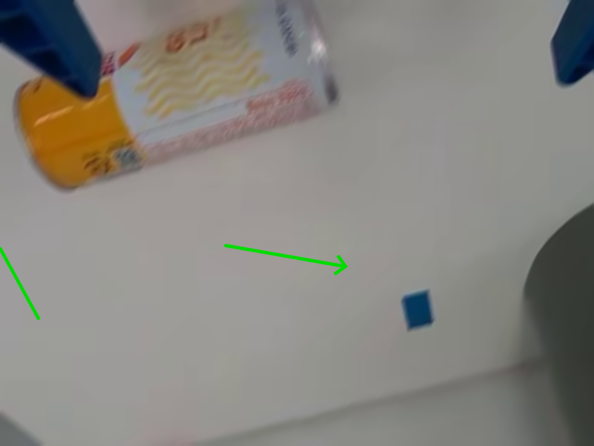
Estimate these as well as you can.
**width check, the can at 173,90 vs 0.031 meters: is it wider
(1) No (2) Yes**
2

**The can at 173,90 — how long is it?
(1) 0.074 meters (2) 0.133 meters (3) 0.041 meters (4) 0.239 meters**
2

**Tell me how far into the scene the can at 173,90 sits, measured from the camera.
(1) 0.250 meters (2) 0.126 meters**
1

